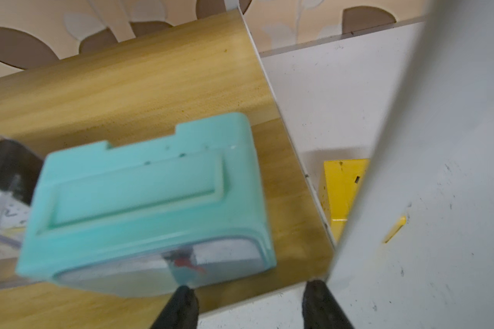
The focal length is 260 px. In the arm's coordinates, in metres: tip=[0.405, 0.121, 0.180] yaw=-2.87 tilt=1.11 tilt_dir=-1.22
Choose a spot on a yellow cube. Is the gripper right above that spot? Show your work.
Yellow cube: pixel (343, 172)
Where the gripper would land: (251, 305)
Error right in the image ≈ 0.073 m
Error up in the image ≈ 0.114 m
Image right, in the arm's axes = (cos(yaw), sin(yaw)) = (cos(-2.87), sin(-2.87)) = (-0.963, -0.268)
Image up, in the arm's axes = (-sin(yaw), cos(yaw)) = (0.268, -0.963)
Move = error right × image right + error up × image up = 0.073 × (-0.963, -0.268) + 0.114 × (0.268, -0.963) = (-0.040, -0.129) m
Target = tip + move = (0.405, 0.121) + (-0.040, -0.129) = (0.365, -0.008) m
Distance to move = √((-0.040)² + (-0.129)²) = 0.135 m
Lined up (within 0.02 m)? 0.135 ≥ 0.02, so no
